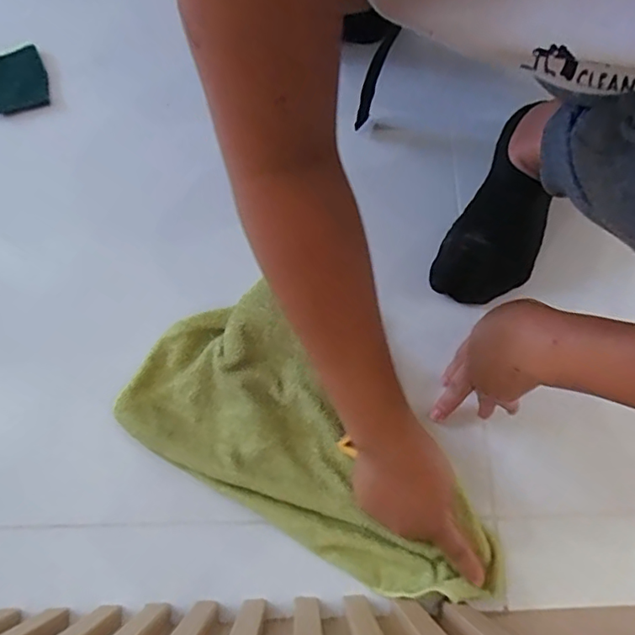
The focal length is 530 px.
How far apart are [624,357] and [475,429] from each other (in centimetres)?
20.4

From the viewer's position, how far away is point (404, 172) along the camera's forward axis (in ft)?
1.88

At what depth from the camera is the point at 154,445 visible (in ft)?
1.49

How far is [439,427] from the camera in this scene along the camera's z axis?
483 mm

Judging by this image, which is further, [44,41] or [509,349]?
[44,41]

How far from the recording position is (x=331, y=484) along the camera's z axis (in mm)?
455

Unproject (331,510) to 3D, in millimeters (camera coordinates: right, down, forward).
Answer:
(12, 163, 444)

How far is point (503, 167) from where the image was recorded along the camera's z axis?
51.6 cm

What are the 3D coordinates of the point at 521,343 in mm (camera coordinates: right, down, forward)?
(135, 18, 353)

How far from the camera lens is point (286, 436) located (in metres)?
0.47

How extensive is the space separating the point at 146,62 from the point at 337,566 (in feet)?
1.98

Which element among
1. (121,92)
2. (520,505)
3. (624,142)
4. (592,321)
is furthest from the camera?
(121,92)

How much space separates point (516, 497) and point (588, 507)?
0.07m

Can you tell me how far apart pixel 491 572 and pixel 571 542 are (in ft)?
0.28

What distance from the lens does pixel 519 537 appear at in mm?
465

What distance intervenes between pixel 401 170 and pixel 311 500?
13.90 inches

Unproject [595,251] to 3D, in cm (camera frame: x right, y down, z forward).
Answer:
(27.4, -6.5, 52.2)

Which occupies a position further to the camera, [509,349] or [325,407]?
[325,407]

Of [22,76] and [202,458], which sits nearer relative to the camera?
[202,458]

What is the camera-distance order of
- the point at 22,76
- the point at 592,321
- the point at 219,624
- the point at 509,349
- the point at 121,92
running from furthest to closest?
1. the point at 121,92
2. the point at 22,76
3. the point at 219,624
4. the point at 509,349
5. the point at 592,321

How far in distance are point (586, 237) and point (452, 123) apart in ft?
0.62

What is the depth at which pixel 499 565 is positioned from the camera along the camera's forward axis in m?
0.45

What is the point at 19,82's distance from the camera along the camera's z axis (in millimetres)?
570
